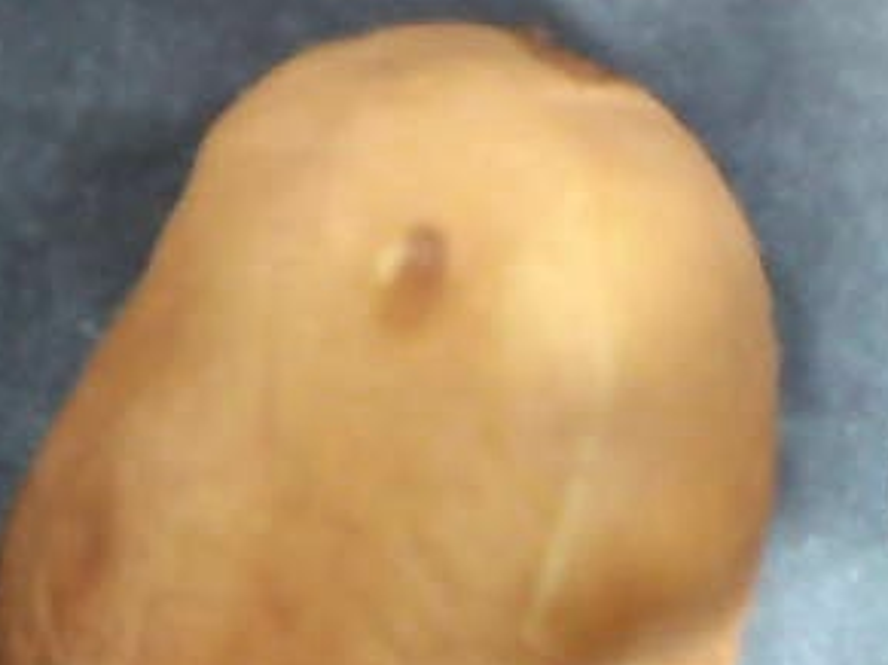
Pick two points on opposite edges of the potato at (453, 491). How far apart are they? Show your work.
Real span: about 5.9 cm
Edges: (36, 459), (769, 516)
Span in pixels = sqrt((769 - 36)^2 + (516 - 459)^2) = 735 px
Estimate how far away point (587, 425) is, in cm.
9.9
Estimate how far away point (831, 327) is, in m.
0.145
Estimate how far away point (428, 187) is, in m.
0.103
